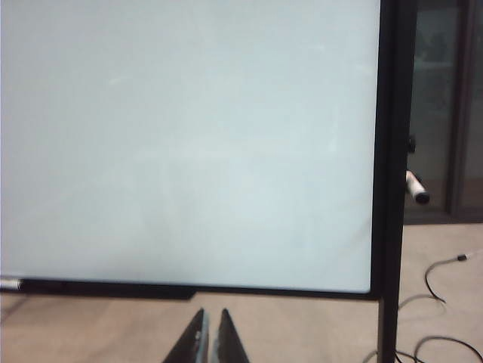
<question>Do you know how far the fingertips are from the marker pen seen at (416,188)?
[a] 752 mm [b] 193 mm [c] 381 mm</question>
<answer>c</answer>
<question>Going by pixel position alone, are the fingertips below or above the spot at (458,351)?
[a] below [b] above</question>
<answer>b</answer>
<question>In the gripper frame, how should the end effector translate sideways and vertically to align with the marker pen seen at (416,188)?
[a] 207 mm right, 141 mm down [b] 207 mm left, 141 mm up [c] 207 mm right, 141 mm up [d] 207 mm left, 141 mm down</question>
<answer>a</answer>
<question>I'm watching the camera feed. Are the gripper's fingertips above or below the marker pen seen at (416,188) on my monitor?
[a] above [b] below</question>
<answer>b</answer>
